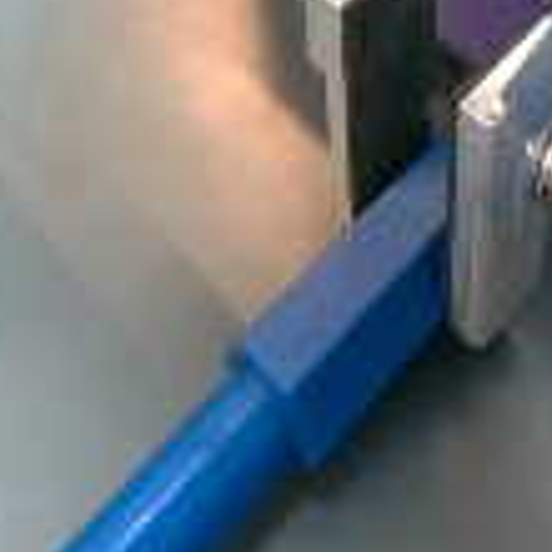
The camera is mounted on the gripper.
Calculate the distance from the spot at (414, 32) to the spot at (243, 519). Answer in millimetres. 72 mm
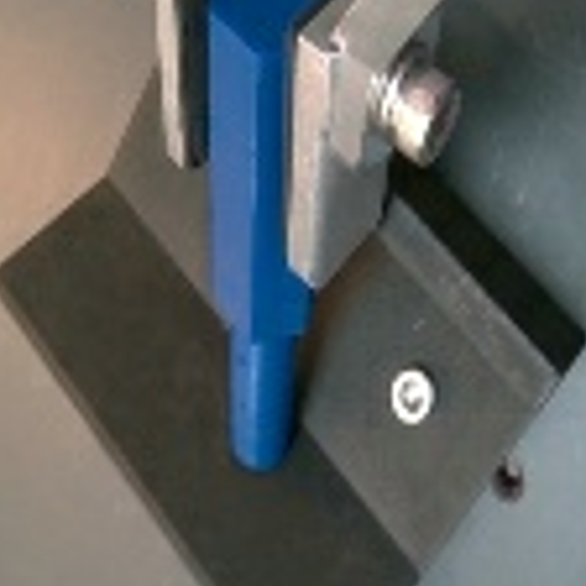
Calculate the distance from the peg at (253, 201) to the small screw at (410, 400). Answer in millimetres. 69 mm
